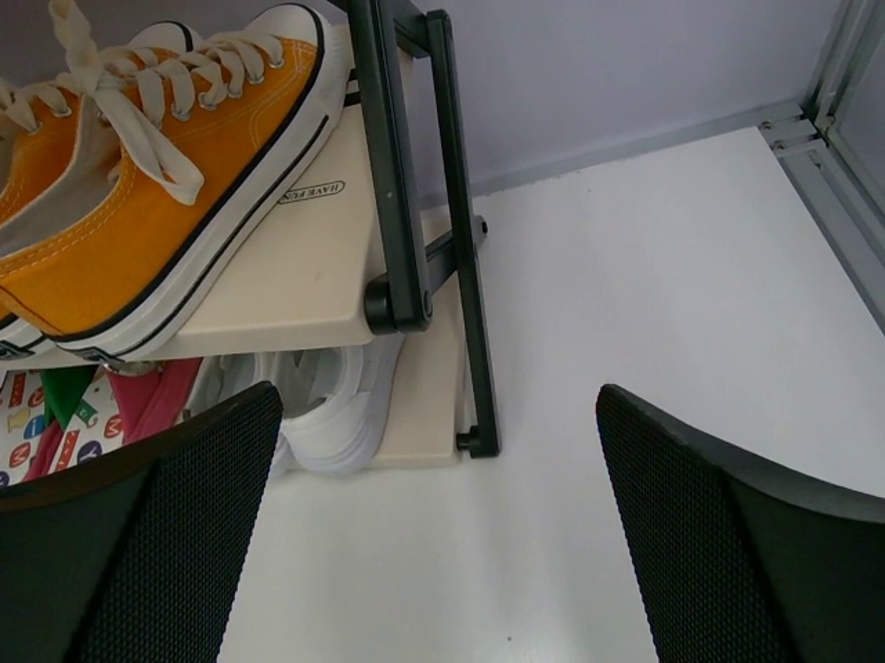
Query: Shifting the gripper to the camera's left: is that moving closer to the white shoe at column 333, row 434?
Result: yes
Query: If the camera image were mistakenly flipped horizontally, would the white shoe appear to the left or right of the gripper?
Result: right
